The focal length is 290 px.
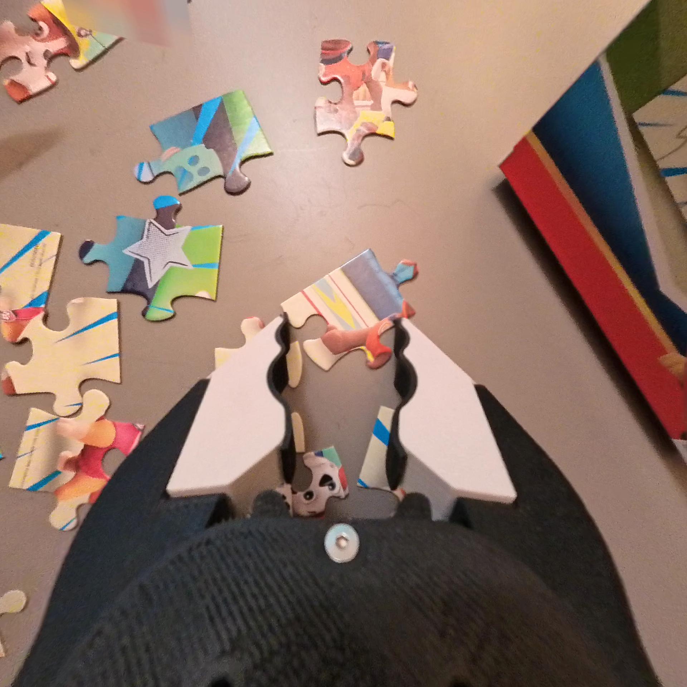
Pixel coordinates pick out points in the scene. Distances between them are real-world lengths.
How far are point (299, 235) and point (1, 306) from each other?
0.531 feet

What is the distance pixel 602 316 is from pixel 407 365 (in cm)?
11.8

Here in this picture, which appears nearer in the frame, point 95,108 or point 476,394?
point 476,394

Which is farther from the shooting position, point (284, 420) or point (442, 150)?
point (442, 150)

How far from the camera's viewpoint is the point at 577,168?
12.6cm

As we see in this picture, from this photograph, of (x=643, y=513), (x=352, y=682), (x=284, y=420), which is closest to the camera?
(x=352, y=682)

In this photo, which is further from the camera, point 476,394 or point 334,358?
point 334,358

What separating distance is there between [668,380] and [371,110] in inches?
8.05

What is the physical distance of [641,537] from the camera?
0.483 ft

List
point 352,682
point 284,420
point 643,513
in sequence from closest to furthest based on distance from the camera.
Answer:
point 352,682
point 284,420
point 643,513

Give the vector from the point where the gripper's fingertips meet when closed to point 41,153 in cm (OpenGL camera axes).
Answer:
(-16.9, 9.2, -0.8)

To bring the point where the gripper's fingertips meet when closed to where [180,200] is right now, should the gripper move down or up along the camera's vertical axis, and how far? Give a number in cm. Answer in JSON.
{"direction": "up", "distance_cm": 6.5}

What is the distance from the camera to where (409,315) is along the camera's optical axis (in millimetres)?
157

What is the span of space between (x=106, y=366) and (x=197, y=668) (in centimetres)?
15.7

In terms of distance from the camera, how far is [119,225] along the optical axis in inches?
6.22

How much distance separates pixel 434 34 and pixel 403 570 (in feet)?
0.84

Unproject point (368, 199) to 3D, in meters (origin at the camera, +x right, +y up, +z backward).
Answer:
(0.014, 0.081, -0.162)

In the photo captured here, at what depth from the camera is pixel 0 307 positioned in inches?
6.00

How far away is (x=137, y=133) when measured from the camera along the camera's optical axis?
6.43 inches

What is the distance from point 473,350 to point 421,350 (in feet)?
0.21

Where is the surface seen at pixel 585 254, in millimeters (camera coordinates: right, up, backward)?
(116, 43, -138)

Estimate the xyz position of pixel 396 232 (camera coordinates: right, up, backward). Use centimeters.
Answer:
(3.0, 6.2, -16.1)

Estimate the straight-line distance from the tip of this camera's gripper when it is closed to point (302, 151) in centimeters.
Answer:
9.9

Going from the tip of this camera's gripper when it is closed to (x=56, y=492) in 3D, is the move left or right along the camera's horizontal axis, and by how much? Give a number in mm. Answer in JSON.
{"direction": "left", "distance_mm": 144}

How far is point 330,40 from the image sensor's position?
169 millimetres

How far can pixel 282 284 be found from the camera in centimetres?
15.7

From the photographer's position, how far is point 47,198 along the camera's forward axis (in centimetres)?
15.9
